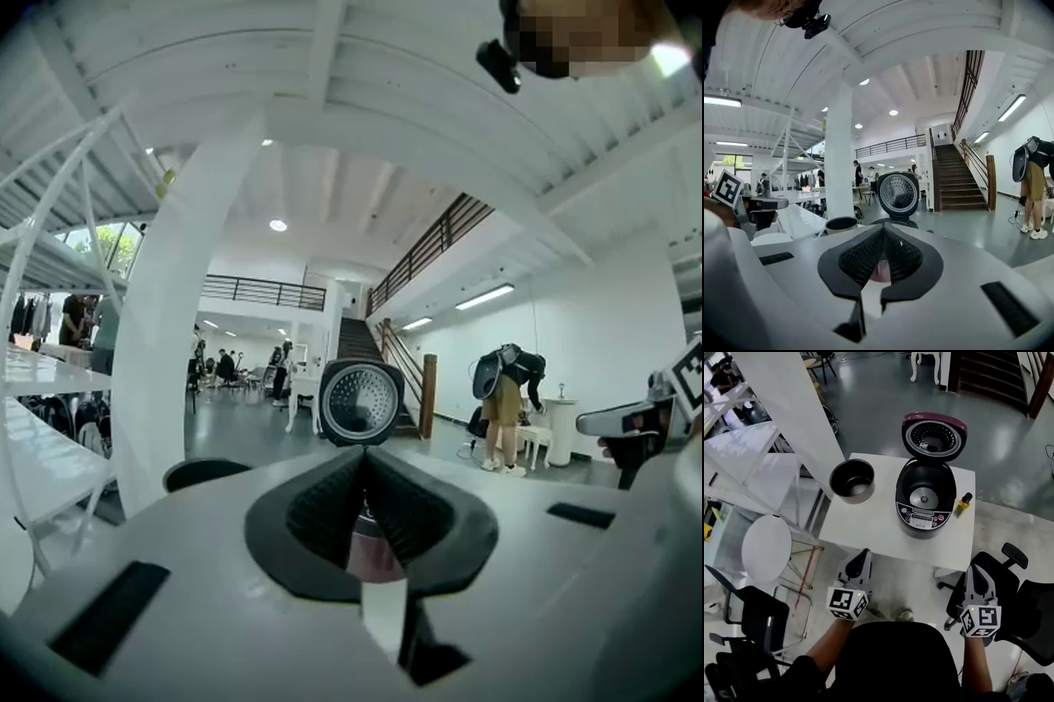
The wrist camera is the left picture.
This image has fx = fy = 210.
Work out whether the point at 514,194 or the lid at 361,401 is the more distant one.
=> Measured from the camera, the farther of the point at 514,194 and the lid at 361,401 is the point at 514,194.
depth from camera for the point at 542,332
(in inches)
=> From where the picture was taken, the point at 542,332 is about 88.4 in away.
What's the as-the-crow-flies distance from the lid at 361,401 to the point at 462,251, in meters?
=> Straight-line distance, the lid at 361,401 to the point at 462,251: 2.723 m.
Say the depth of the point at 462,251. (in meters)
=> The z-distance from the camera to the point at 462,251 is 2.375 m.
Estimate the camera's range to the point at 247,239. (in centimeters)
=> The range from the camera to the point at 247,239 is 554.5 cm.
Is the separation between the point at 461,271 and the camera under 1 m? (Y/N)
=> N
